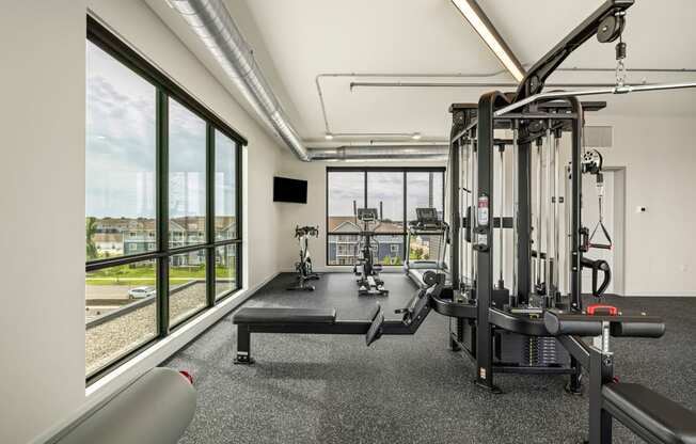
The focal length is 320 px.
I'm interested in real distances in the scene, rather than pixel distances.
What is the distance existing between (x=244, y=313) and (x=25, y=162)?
1.83 metres

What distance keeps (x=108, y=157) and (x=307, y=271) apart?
449cm

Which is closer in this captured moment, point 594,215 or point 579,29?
point 579,29

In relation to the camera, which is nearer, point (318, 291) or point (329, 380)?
point (329, 380)

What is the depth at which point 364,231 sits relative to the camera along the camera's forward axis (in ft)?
21.4

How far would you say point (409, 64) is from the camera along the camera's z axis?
3635mm

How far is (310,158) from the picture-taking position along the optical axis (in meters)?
7.02

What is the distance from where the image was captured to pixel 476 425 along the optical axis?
6.57ft

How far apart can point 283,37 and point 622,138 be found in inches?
225

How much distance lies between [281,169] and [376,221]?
2598 mm

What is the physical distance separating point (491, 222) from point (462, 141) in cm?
110

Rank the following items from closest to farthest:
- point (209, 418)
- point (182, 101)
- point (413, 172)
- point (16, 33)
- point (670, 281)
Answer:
point (16, 33), point (209, 418), point (182, 101), point (670, 281), point (413, 172)

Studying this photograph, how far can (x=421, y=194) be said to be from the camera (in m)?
7.93

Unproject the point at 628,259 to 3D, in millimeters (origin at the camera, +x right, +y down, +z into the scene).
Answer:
(4699, 635, 5410)

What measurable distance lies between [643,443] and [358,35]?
3.65 m

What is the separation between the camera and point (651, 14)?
274 centimetres

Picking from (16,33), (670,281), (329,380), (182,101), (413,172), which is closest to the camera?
(16,33)

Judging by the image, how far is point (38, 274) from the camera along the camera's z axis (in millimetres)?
1688

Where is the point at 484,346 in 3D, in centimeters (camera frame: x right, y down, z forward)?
(103, 94, 243)

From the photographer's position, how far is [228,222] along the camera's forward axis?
193 inches

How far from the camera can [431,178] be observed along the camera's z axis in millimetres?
7934

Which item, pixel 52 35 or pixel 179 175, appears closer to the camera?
pixel 52 35

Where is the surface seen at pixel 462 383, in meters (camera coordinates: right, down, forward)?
(0.89, 1.25, 2.50)
